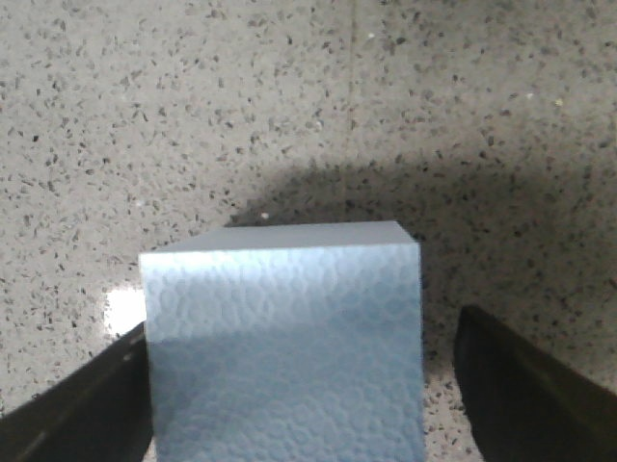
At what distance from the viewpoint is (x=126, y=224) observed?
16.6 centimetres

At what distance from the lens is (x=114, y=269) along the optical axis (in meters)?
0.17

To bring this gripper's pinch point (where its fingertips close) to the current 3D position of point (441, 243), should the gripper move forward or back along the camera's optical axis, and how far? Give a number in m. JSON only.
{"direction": "forward", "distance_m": 0.040}

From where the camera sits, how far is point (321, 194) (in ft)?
0.52

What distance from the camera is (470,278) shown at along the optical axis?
156 mm

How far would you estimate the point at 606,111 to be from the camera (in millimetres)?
149

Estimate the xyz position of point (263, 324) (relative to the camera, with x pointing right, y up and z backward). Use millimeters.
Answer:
(-9, -22, -101)

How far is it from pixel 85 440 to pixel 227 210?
0.313ft

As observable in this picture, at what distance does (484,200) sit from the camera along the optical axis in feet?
0.51

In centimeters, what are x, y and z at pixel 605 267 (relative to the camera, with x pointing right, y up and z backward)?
(9.5, -1.5, -15.2)

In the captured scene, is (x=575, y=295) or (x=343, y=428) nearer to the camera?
(x=343, y=428)

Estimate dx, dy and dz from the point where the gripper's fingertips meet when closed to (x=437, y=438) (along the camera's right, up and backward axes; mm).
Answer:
(42, -42, -46)

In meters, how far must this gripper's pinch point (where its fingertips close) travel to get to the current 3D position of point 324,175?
0.06

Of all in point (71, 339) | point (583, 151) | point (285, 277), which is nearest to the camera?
point (285, 277)

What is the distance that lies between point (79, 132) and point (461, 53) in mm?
130

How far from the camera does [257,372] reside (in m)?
0.10

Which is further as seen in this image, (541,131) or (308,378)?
(541,131)

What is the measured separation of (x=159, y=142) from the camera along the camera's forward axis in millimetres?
163

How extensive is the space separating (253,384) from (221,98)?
9.7 centimetres

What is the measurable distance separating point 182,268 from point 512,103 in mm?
114

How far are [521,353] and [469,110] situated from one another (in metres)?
0.09

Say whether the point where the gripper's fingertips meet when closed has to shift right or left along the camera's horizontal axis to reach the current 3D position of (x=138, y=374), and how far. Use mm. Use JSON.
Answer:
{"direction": "left", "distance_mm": 37}

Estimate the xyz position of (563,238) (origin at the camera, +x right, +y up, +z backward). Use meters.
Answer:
(0.082, -0.006, -0.153)

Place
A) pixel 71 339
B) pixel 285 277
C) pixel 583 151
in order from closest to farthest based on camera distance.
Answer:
pixel 285 277, pixel 583 151, pixel 71 339

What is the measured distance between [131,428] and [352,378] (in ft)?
0.15

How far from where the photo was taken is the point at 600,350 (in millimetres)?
154

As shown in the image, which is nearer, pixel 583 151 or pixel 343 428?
pixel 343 428
